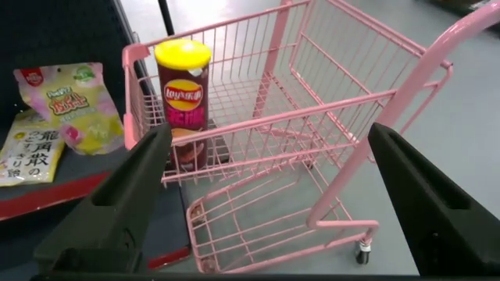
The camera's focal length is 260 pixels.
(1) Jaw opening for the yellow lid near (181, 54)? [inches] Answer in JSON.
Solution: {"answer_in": 2.6}
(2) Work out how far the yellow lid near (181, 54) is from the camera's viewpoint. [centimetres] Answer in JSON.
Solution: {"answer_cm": 30.1}
